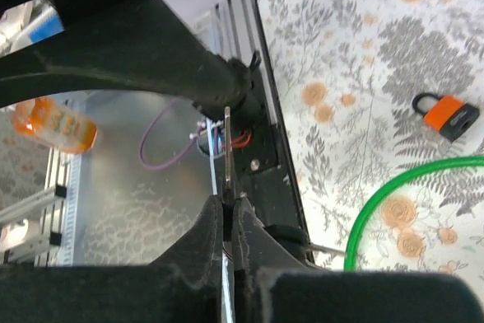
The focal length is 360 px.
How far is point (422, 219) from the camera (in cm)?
41.0
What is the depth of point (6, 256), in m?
0.778
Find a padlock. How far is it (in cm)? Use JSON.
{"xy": [453, 114], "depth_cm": 41.1}
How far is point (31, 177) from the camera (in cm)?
213.7
